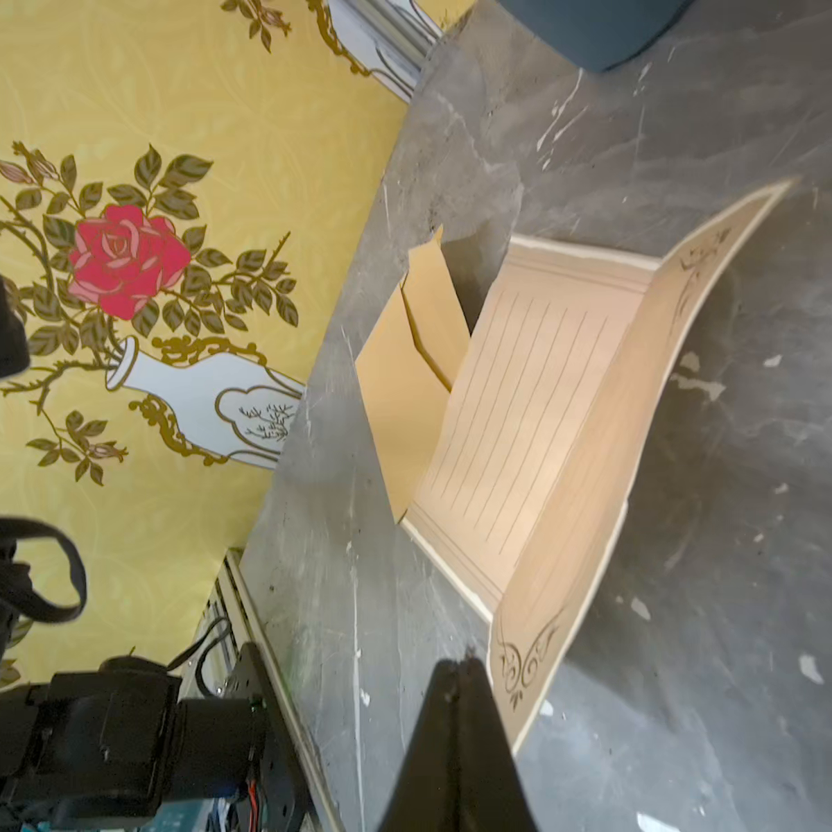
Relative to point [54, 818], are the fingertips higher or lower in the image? The fingertips are higher in the image.
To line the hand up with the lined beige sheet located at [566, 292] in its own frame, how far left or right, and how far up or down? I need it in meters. Go 0.063 m right and 0.030 m up.
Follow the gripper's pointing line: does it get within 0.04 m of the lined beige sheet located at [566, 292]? no
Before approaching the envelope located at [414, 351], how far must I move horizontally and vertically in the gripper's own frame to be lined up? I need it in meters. The gripper should go 0.031 m left and 0.036 m down.
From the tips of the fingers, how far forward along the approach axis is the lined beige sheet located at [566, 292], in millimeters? 200 mm along the approach axis.
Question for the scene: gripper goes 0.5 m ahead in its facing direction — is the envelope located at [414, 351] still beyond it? no
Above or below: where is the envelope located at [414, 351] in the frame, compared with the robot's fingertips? In the frame, the envelope located at [414, 351] is above the robot's fingertips.
